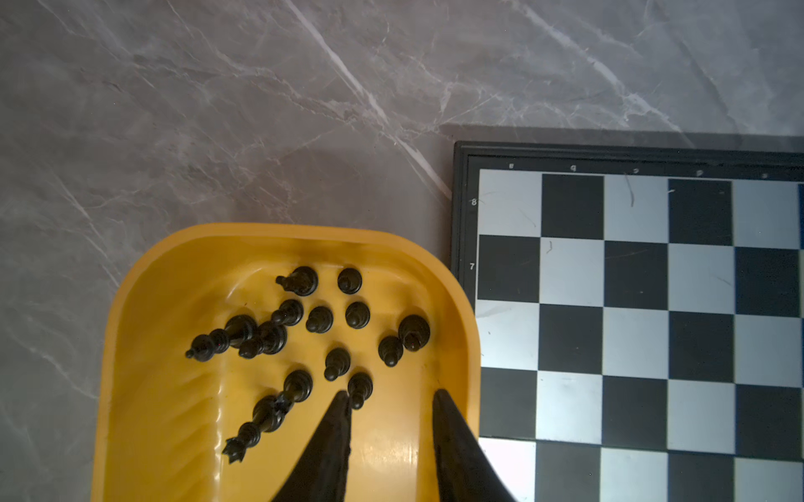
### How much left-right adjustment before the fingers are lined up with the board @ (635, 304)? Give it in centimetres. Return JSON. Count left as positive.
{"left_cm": -13.9}

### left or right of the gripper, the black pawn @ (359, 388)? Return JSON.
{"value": "left"}

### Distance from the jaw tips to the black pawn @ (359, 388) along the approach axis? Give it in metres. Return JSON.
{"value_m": 0.055}

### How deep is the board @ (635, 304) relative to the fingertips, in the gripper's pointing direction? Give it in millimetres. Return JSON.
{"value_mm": 66}

